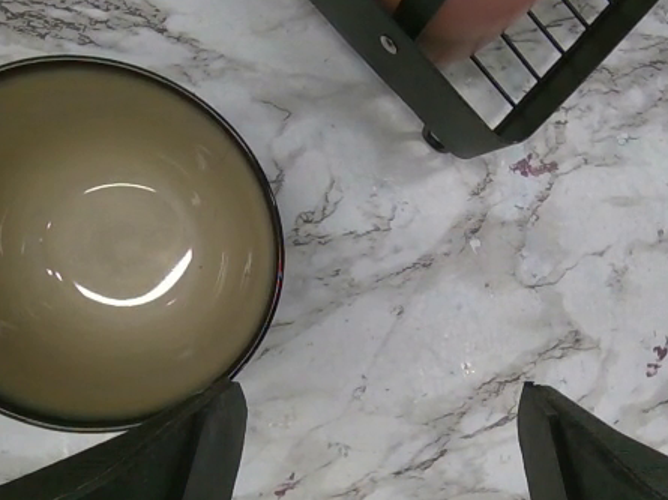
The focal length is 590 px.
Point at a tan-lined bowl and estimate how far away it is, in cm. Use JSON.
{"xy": [104, 230], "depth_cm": 24.3}
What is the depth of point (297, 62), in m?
0.27
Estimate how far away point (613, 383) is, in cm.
33.4
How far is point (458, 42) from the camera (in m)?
0.23
